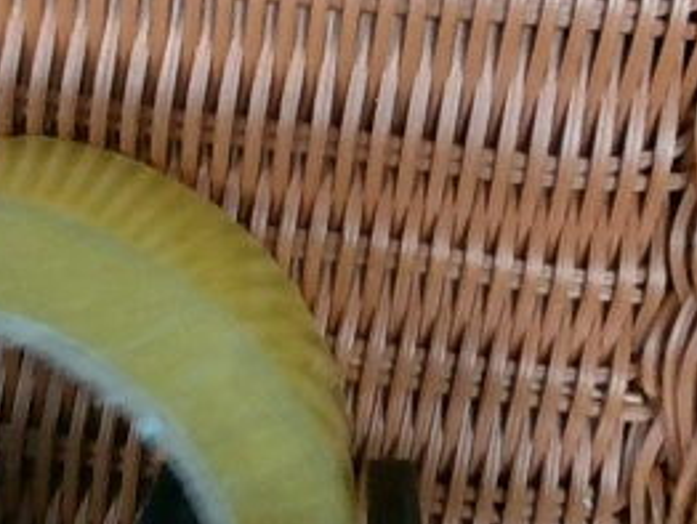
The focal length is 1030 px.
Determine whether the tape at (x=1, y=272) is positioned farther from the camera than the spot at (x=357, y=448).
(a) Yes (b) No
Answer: b
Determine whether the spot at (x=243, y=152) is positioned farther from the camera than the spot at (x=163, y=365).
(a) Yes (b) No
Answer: a
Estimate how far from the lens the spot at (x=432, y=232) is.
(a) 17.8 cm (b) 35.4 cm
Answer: a
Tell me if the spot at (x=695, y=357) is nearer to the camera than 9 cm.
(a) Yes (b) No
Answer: b
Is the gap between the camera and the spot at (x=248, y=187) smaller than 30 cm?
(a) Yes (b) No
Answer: a
